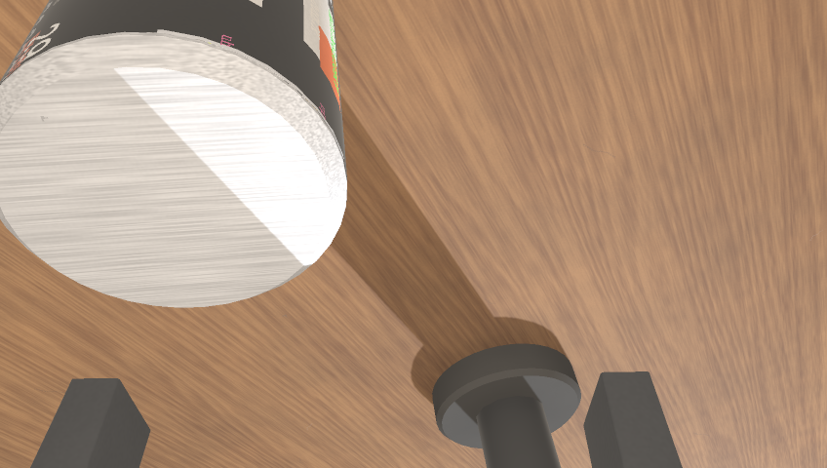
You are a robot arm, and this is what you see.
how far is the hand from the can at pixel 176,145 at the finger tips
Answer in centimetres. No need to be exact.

6cm

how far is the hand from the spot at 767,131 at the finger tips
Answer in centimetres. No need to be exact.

26cm

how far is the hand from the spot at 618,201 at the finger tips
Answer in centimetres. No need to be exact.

23cm

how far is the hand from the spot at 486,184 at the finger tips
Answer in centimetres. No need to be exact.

19cm

